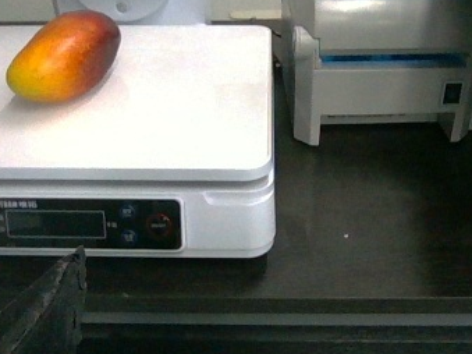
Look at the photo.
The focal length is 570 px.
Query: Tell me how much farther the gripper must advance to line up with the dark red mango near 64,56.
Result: 31.6 centimeters.
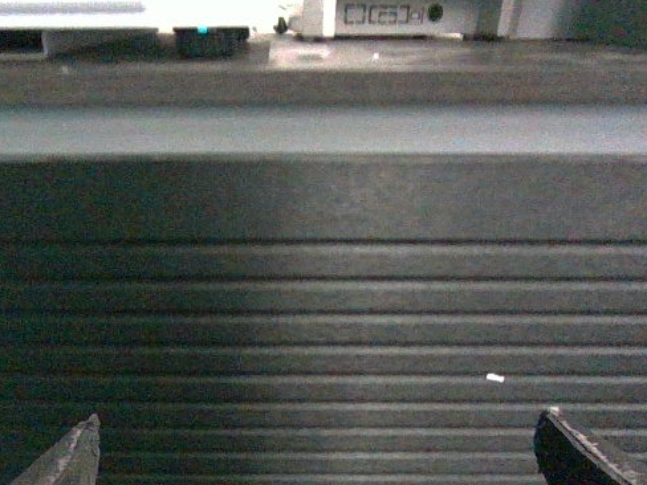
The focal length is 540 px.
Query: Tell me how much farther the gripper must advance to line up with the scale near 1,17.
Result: 23.3 centimeters.
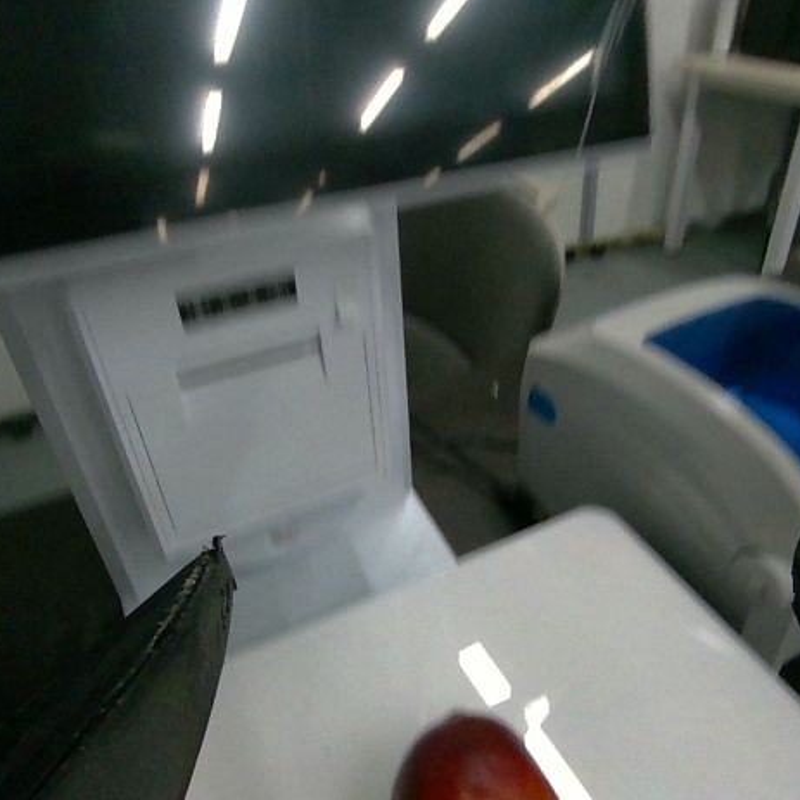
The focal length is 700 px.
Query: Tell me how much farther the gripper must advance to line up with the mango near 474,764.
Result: 6.7 centimeters.
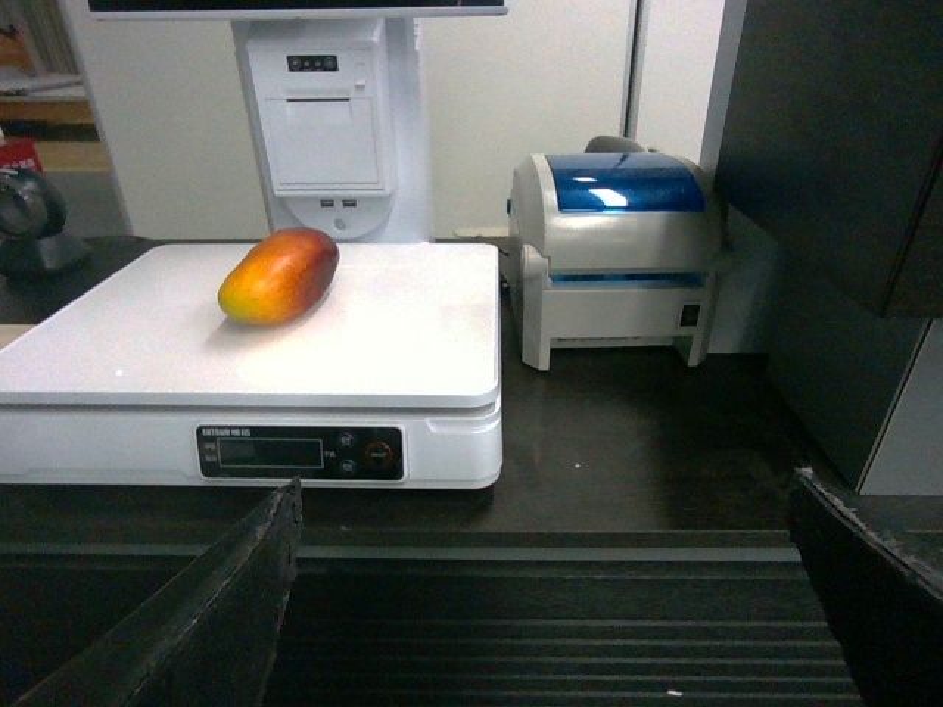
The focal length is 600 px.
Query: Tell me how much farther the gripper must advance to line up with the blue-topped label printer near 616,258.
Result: 40.2 centimeters.
